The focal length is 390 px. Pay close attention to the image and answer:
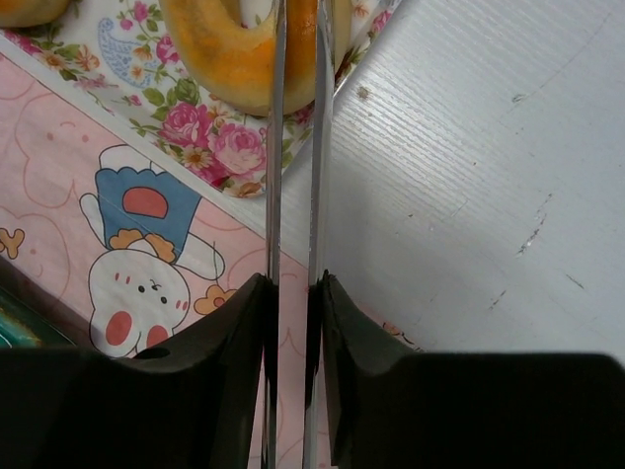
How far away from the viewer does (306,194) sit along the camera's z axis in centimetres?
20.5

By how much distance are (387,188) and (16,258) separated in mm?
227

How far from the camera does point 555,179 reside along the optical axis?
7.43 inches

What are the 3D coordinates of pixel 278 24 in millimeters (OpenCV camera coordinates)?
(-13, -81, 149)

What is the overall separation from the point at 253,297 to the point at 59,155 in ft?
0.579

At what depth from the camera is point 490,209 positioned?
0.195 metres

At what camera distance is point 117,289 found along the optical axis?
22.9cm

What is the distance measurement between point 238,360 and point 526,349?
179 millimetres

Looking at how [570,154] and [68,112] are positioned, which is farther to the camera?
[68,112]

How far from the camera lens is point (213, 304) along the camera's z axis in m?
0.222

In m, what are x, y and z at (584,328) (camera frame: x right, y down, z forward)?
(0.141, 0.049, 0.199)

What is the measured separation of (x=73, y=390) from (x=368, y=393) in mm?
32

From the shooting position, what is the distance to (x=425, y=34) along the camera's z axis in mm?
186

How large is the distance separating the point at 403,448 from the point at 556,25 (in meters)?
0.209

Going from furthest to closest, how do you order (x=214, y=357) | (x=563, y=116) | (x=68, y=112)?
(x=68, y=112) > (x=563, y=116) > (x=214, y=357)

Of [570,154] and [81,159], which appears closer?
[570,154]

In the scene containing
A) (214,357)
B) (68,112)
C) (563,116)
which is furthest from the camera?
(68,112)

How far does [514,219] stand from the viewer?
194 millimetres

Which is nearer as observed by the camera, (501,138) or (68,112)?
(501,138)

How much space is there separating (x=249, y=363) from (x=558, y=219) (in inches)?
6.70

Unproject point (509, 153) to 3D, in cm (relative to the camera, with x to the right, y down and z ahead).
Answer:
(9.7, -4.0, 18.9)

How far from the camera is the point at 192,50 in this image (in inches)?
6.37

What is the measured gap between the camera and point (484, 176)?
19.3 centimetres
